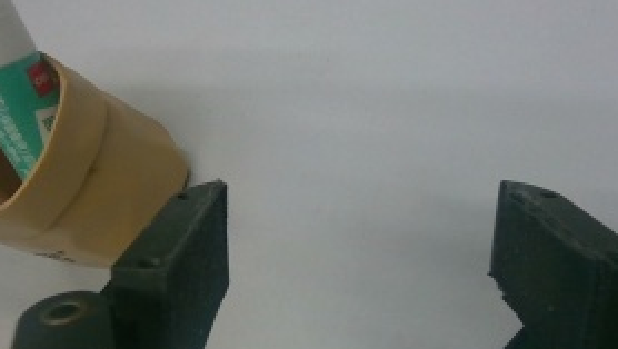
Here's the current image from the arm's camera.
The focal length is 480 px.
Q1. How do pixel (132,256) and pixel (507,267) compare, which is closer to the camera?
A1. pixel (132,256)

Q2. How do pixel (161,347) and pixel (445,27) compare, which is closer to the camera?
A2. pixel (161,347)

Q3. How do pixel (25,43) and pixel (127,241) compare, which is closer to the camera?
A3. pixel (25,43)

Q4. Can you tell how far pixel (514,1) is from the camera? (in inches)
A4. roughly 7.8 inches

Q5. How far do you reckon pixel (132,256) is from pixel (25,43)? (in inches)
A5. roughly 4.8 inches

